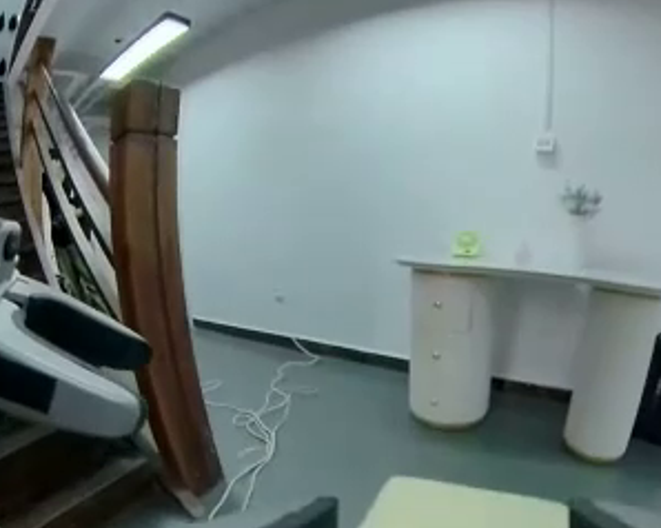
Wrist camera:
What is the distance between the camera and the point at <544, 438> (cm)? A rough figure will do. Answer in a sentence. From the lens, the point at <544, 438> is about 110 cm away.
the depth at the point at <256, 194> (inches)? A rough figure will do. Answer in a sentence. The camera is separated from the point at <256, 194> by 98 in.
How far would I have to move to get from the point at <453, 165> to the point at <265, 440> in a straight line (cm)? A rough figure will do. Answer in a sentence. The Euclidean distance from the point at <453, 165> to the point at <265, 440> measures 157 cm.
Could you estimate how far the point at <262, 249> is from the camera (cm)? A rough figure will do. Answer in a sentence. Looking through the camera, the point at <262, 249> is about 249 cm away.
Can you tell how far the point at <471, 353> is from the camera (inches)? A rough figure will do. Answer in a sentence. Relative to the camera, the point at <471, 353> sits at a depth of 49 in.
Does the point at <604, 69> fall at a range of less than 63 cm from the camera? no
